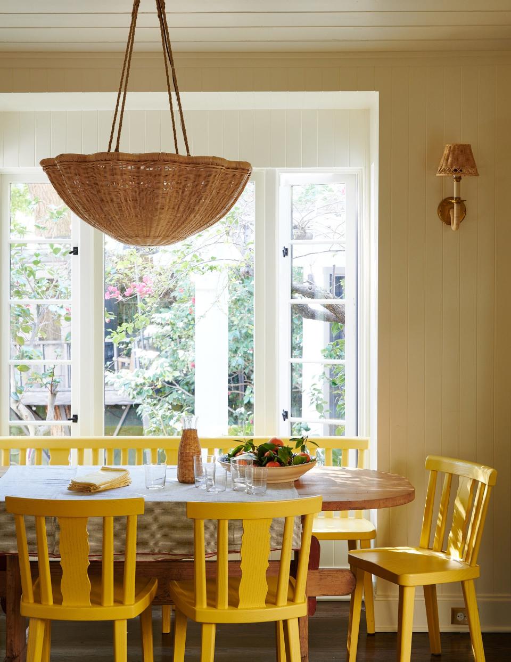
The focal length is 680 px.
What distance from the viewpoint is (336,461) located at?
3666mm

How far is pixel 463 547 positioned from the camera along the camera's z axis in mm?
2799

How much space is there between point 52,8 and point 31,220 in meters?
1.19

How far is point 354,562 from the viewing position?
2.72 meters

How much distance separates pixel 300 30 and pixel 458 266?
127cm

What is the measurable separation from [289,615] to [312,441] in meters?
0.92

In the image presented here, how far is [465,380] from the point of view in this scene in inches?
124

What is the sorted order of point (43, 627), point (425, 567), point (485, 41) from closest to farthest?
point (43, 627)
point (425, 567)
point (485, 41)

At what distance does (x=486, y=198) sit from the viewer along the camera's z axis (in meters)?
3.13

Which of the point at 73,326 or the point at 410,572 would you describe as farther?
the point at 73,326

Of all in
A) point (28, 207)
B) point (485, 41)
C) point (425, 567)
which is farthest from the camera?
point (28, 207)

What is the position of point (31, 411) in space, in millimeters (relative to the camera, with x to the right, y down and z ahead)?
(-1203, 431, 3637)

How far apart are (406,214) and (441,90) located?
1.94 feet

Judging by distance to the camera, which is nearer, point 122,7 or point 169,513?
point 169,513

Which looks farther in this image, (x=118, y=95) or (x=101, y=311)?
(x=101, y=311)

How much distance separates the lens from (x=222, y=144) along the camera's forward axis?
3.56 metres

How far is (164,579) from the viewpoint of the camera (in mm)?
2498

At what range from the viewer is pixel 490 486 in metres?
2.66

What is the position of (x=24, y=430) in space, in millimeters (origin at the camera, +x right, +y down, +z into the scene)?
(-1241, 531, 3639)

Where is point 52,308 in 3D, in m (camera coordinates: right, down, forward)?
(-1.09, -0.12, 3.64)

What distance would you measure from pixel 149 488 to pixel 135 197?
1079 millimetres

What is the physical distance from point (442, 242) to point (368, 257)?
1.54 feet

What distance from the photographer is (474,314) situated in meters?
3.14
